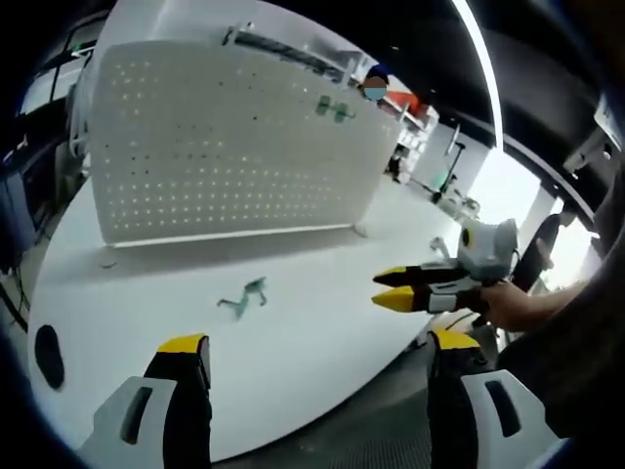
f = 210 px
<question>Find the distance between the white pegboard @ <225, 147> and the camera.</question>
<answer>30.4 centimetres.</answer>
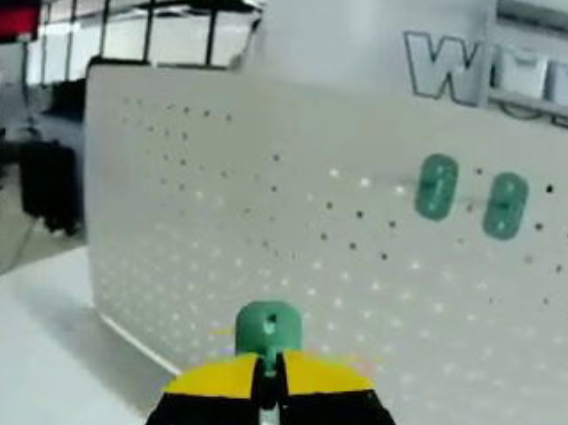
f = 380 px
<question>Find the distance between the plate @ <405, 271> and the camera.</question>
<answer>26.7 centimetres.</answer>
